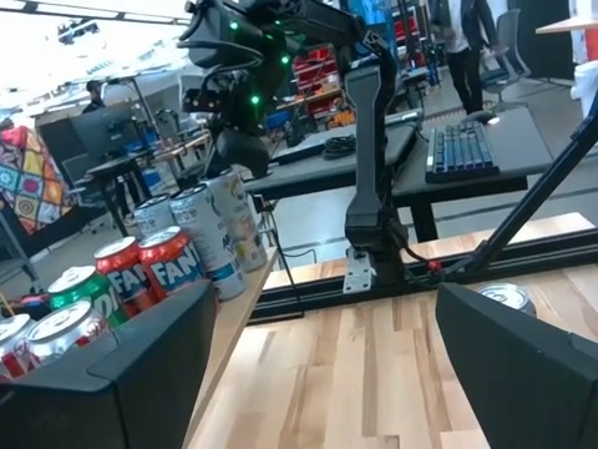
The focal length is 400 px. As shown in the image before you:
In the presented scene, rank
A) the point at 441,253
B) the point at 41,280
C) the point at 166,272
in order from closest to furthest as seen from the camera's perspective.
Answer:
the point at 166,272 < the point at 441,253 < the point at 41,280

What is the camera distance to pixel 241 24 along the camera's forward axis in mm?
423

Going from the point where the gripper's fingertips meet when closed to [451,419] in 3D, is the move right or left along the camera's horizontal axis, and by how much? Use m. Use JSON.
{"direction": "right", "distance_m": 0.161}

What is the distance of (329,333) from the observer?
660mm

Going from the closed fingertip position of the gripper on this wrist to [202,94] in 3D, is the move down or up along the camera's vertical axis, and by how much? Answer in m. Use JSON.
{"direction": "up", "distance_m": 0.173}

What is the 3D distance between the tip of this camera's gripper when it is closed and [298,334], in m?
0.598

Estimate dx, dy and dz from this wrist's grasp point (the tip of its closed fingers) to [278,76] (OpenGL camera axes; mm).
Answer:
(-33, 199, -380)

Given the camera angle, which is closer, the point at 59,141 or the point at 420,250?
the point at 420,250

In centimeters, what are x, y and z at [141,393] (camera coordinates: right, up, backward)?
(-2.5, -2.7, -6.4)

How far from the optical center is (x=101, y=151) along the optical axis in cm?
382.7

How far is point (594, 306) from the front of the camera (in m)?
0.540

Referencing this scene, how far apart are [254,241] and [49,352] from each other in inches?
12.65

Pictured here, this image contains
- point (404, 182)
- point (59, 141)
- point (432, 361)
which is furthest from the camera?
point (59, 141)

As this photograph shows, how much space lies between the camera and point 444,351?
0.547 m

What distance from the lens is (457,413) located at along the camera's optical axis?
17.82 inches

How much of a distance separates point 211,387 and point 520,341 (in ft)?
1.241

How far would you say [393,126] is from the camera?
1.317 meters

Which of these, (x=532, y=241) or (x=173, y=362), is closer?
(x=173, y=362)

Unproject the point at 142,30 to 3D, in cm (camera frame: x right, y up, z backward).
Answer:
(-185.1, 228.8, -471.4)

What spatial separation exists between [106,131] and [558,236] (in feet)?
13.027

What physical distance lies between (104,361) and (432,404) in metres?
0.490

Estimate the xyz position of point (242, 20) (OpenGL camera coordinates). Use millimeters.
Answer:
(-60, 216, -426)

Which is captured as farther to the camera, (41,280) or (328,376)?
(41,280)

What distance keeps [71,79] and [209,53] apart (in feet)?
16.763

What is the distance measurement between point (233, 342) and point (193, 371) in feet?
1.290

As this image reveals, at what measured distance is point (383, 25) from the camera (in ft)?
3.833

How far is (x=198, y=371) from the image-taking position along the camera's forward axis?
0.300 ft
